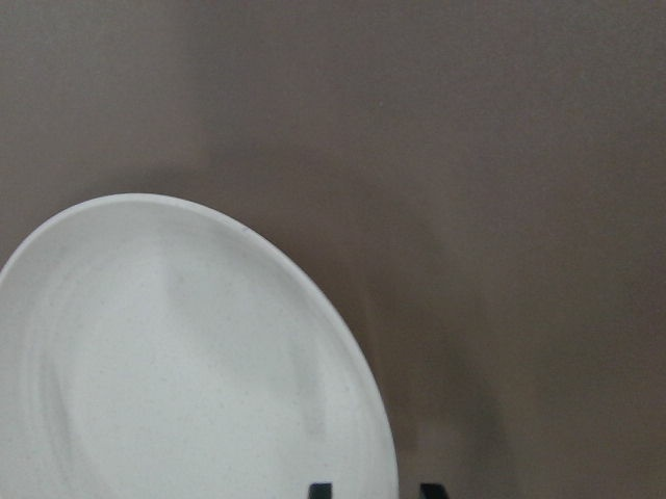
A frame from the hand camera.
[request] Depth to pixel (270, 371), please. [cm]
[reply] Somewhere near 19.7 centimetres.
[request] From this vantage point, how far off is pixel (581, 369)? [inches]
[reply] 6.4 inches, roughly.
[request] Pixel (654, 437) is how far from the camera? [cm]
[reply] I'd say 15.9 centimetres.
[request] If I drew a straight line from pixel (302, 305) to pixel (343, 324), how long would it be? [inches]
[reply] I get 0.7 inches.
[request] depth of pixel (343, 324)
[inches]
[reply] Close to 7.2 inches.
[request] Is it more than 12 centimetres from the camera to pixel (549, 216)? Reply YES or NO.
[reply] YES
